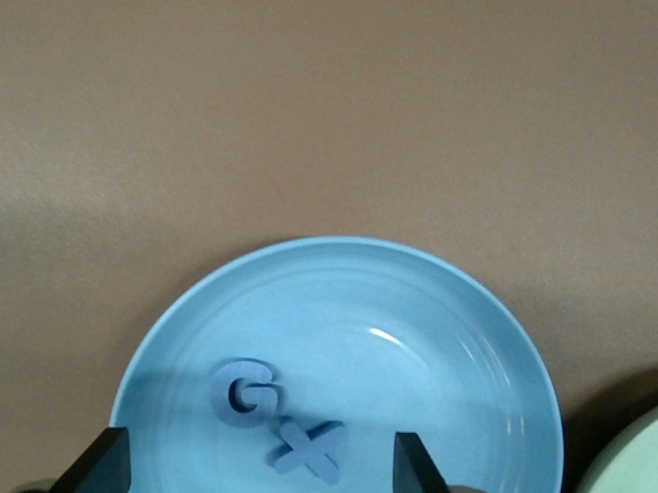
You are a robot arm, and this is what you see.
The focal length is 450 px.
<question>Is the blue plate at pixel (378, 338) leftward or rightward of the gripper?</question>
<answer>Right.</answer>
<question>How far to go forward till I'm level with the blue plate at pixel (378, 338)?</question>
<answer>Approximately 0.049 m.</answer>
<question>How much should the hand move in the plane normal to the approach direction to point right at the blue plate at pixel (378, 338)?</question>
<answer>0.051 m right and 0.032 m up.</answer>
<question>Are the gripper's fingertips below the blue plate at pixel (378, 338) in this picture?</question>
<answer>Yes.</answer>
